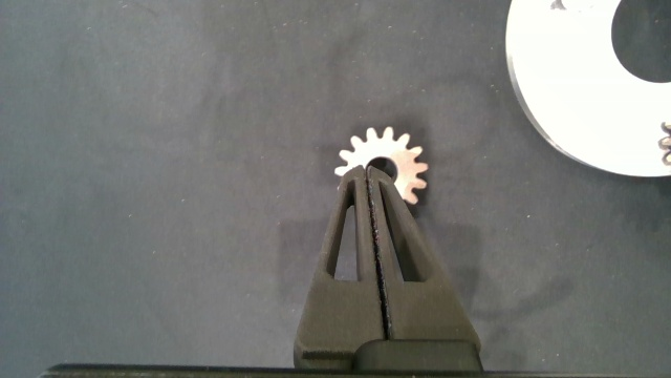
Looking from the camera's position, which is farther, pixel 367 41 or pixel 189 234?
pixel 189 234

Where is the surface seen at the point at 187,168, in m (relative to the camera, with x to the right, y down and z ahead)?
(-0.082, -0.011, 0.187)

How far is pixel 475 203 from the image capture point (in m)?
0.180

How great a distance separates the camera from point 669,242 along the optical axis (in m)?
0.176

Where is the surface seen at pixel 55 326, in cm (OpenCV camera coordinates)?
(-17.2, 8.4, 20.7)

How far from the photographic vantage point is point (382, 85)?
17.4 centimetres

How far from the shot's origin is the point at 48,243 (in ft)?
0.654

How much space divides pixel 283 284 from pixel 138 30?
15.7cm

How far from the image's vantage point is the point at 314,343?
0.210 feet

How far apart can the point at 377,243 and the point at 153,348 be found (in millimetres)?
185

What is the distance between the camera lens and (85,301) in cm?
20.3

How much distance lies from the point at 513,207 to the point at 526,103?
0.175 feet

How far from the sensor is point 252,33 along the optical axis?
174 mm

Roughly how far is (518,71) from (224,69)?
0.147 metres

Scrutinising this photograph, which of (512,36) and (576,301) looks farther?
(576,301)

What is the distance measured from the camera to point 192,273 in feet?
0.643

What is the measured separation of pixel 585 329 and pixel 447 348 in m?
0.175

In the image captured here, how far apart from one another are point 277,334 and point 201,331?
0.150 feet

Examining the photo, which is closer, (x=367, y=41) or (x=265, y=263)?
(x=367, y=41)

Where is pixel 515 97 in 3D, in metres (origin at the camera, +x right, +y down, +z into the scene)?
(0.091, -0.046, 0.171)

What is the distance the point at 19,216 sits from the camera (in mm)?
198
